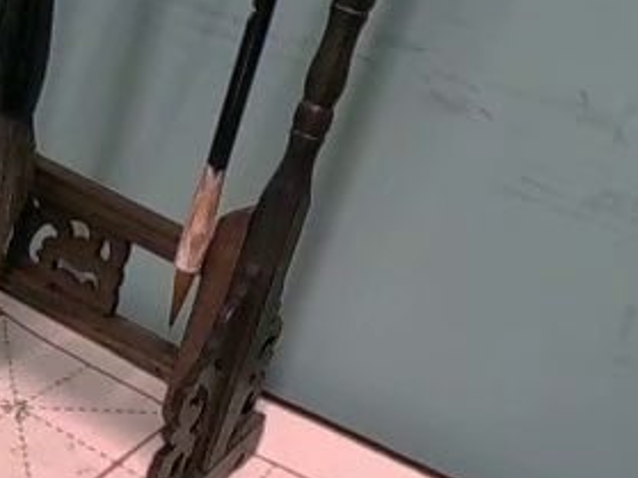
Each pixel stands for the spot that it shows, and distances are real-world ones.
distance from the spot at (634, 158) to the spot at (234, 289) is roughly 0.177 m
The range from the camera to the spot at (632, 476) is 0.393 m.
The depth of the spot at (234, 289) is 0.305 m.
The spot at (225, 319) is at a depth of 0.302 m.
